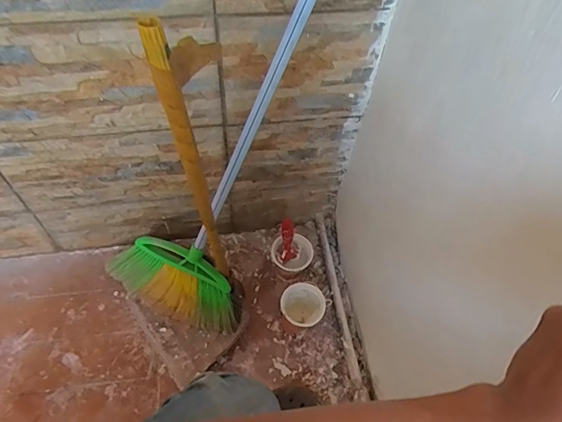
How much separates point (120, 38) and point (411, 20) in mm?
394

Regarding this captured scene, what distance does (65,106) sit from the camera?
629mm

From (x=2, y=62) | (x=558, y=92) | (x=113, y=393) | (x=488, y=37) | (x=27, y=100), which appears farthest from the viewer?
(x=113, y=393)

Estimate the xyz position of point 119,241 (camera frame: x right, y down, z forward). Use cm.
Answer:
(-38.3, 7.2, 96.6)

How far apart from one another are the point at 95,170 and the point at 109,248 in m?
0.283

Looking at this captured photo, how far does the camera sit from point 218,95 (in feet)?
2.190

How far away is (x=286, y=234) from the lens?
837mm

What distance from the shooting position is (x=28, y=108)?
0.618 metres

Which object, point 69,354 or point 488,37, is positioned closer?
point 488,37

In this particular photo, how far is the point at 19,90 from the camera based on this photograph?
597 mm

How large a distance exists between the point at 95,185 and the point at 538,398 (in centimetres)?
78.6

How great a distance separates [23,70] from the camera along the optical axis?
565 mm

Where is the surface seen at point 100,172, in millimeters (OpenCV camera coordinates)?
(-343, -73, 775)

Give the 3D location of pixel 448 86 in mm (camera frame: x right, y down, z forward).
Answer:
(195, -145, 476)

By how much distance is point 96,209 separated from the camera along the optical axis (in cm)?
86.9

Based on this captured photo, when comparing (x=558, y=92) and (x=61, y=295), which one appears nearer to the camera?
(x=558, y=92)

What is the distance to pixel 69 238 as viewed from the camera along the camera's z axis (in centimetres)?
93.7

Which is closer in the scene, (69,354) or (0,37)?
(0,37)

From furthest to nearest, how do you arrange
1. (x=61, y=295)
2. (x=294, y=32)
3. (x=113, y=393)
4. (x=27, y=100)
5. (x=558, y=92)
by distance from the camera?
(x=61, y=295)
(x=113, y=393)
(x=27, y=100)
(x=294, y=32)
(x=558, y=92)

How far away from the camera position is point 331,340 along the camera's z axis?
2.965ft

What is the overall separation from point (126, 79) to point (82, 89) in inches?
2.64

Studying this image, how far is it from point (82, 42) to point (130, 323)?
1.959 ft

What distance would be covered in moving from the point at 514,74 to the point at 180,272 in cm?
70.3
